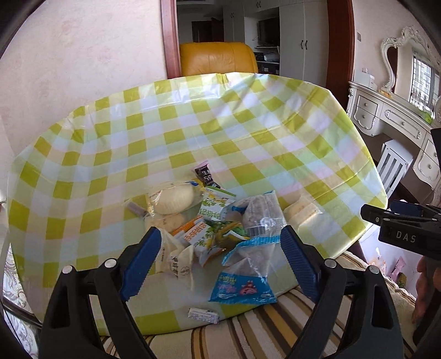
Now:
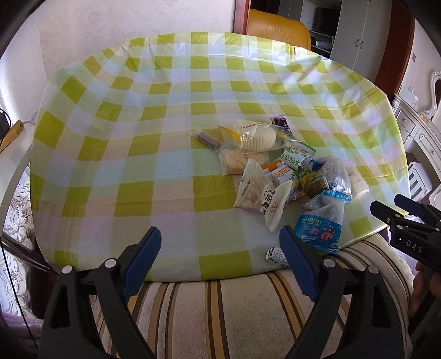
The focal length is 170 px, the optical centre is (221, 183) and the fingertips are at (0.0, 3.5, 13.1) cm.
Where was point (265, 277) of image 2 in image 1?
[188, 335]
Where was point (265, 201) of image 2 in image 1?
[173, 268]
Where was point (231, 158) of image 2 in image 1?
[151, 225]
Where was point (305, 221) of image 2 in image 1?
[221, 280]
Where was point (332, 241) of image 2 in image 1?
[259, 293]
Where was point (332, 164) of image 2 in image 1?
[255, 206]
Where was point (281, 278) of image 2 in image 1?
[202, 335]
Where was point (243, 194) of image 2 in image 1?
[162, 260]
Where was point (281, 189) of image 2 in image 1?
[185, 255]
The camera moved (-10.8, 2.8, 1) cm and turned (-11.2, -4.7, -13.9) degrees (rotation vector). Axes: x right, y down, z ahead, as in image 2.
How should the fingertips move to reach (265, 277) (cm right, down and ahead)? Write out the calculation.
Same point in image 1: (188, 335)
Lens distortion: too large to triangulate
Depth ≈ 15.9 cm
Right of the camera ≈ 4.8 cm
Down from the camera ≈ 10.1 cm
From the fingertips = (right, down, depth) − fingertips = (4.8, 10.1, 15.9) − (0.0, 3.5, 13.1) = (4.8, 6.6, 2.8) cm
Would closing now pinch that exact spot? no
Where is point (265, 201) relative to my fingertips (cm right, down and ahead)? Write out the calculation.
Same point in image 1: (173, 268)
Lens distortion: too large to triangulate
Depth ≈ 18.5 cm
Right of the camera ≈ 5.0 cm
Down from the camera ≈ 1.9 cm
From the fingertips = (right, down, depth) − fingertips = (5.0, 1.9, 18.5) − (0.0, 3.5, 13.1) = (5.0, -1.6, 5.4) cm
Would closing now pinch that exact spot? no
